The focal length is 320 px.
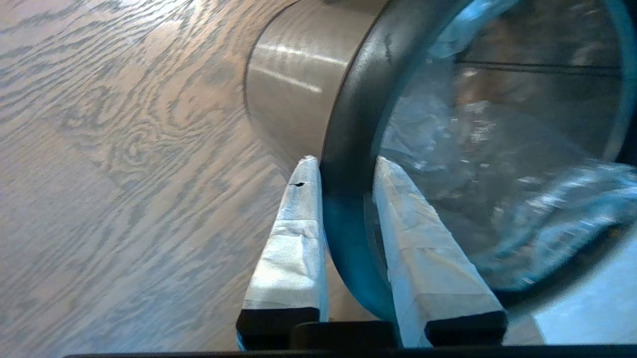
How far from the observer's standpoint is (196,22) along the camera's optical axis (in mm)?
390

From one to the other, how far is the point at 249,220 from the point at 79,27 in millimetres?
319

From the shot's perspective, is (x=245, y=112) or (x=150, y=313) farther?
(x=150, y=313)

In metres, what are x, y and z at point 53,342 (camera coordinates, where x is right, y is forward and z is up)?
(-0.422, 0.514, -0.254)

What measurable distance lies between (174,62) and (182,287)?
34.6 cm

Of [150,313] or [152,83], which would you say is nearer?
[152,83]

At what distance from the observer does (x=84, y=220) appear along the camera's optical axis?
1.480ft

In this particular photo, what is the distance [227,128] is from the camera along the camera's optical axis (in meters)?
0.44

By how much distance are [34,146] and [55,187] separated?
0.06 m

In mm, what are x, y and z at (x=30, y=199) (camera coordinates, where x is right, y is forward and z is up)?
(-381, 426, -21)

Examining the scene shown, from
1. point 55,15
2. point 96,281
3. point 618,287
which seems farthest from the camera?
point 618,287

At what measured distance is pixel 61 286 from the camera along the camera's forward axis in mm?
481

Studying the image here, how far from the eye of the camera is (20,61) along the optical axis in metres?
0.37

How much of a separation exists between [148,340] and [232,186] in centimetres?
32.1

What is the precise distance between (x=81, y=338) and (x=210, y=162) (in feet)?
1.22

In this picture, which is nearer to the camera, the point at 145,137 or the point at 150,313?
the point at 145,137

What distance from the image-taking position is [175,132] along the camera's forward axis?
431mm

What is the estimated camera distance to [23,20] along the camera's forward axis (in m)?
0.36

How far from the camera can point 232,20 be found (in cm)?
39.7

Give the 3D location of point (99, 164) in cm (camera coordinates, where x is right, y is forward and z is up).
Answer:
(-29.0, 42.7, 2.5)

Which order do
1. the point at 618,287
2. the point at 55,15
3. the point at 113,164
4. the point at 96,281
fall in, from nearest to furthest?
the point at 55,15 → the point at 113,164 → the point at 96,281 → the point at 618,287

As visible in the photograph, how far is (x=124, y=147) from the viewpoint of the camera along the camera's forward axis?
0.42 metres

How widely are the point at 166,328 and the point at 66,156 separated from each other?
0.32 m
